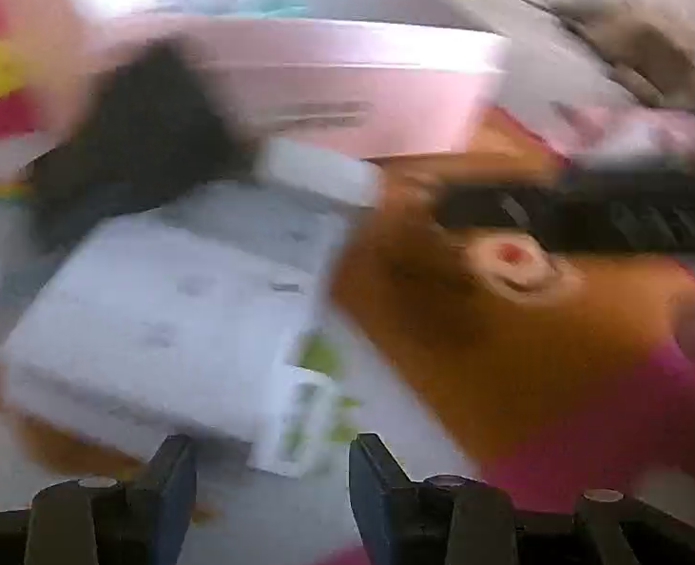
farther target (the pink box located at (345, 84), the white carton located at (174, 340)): The pink box.
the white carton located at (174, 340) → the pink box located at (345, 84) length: 156 millimetres.
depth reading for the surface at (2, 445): 162 millimetres.
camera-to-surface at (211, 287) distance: 187 millimetres.
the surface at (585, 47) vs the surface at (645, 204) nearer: The surface at (645, 204).
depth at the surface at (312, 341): 227 millimetres.
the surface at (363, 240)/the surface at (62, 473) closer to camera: The surface at (62, 473).
